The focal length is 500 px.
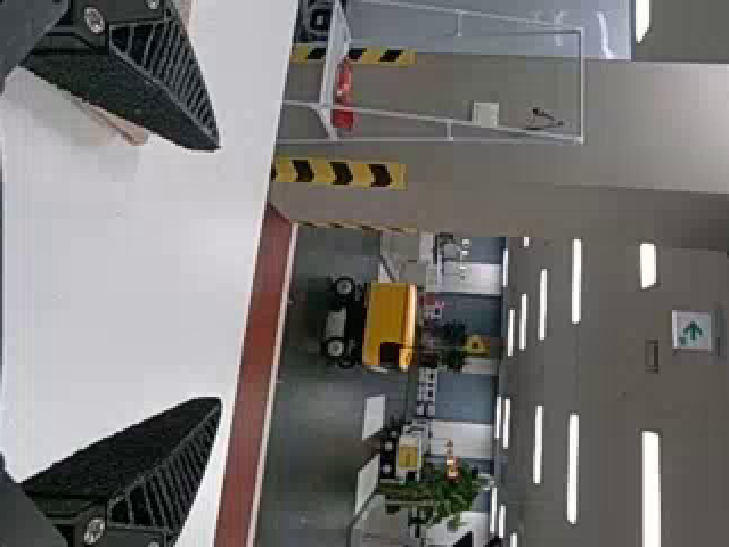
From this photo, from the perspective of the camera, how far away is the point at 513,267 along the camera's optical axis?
11.858m

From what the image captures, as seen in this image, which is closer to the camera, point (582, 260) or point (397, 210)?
point (397, 210)

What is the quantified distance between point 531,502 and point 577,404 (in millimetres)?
3102

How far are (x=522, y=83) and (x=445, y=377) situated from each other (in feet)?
35.986

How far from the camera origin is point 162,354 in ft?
1.648

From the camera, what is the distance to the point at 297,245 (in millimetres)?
3475

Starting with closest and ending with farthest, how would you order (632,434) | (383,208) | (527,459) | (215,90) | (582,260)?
(215,90) → (383,208) → (632,434) → (582,260) → (527,459)

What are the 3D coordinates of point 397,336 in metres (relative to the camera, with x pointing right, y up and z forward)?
(0.290, -0.532, 4.211)

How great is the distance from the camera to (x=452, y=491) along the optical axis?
868.7 centimetres

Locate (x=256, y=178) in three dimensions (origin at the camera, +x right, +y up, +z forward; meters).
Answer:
(-0.144, 0.128, 0.686)

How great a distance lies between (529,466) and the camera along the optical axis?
8651mm

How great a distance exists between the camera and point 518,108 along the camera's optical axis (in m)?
2.332

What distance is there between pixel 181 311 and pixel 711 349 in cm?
324.1

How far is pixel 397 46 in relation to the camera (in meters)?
2.517

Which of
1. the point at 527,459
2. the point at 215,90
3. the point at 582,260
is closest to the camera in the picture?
the point at 215,90

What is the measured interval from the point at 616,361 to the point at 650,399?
37.40 inches

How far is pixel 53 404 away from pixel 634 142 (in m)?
2.444

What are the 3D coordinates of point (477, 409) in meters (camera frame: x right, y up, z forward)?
(2.878, -3.445, 12.350)

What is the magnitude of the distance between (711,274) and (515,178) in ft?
5.783

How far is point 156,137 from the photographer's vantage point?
18.31 inches

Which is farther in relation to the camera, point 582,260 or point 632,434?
point 582,260

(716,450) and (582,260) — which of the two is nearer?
(716,450)

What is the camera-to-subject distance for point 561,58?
2352 mm
